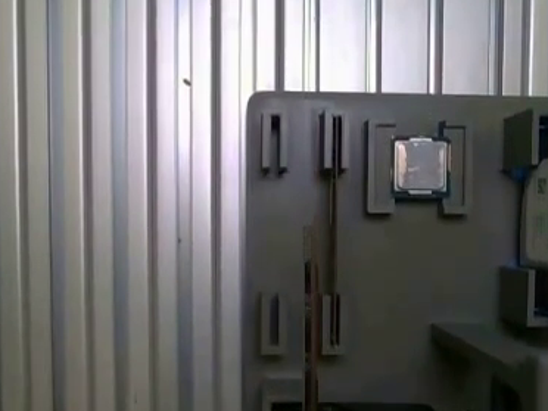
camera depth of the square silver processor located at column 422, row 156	0.35 meters
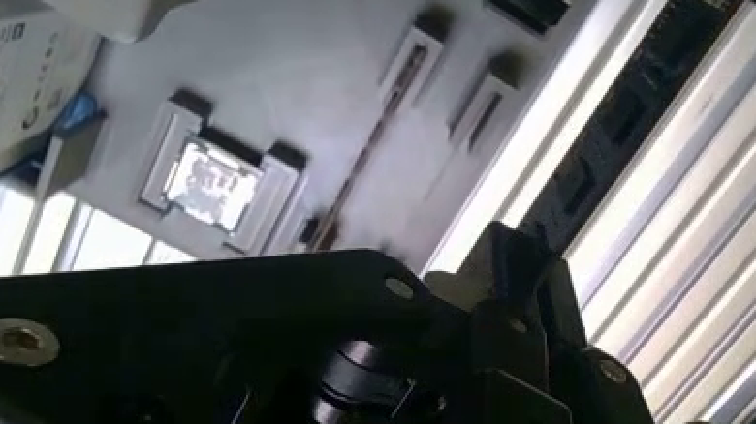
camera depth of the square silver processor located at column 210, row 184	0.35 meters
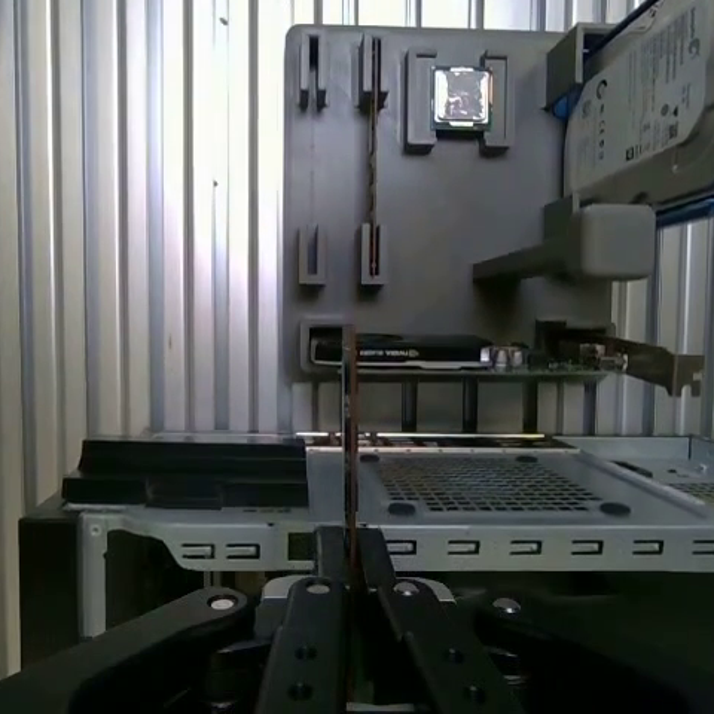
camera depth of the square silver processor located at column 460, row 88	0.34 meters
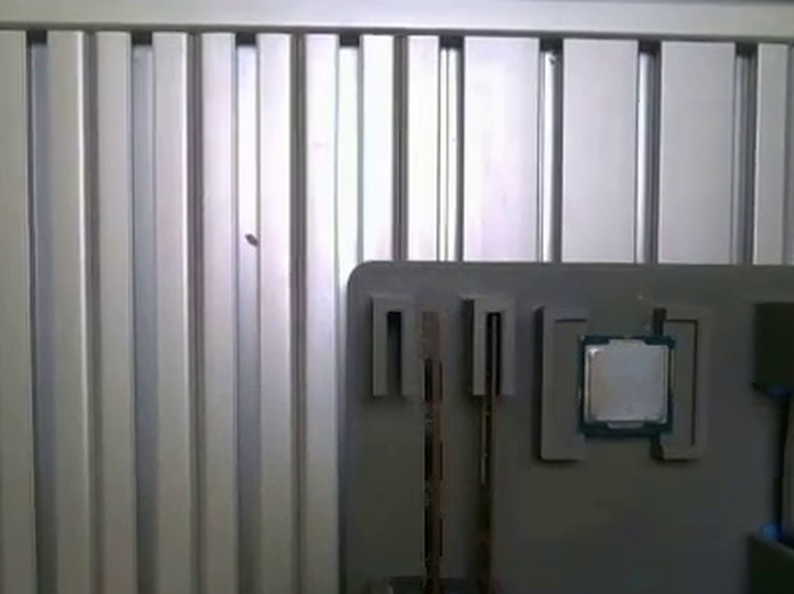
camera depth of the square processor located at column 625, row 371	0.29 meters
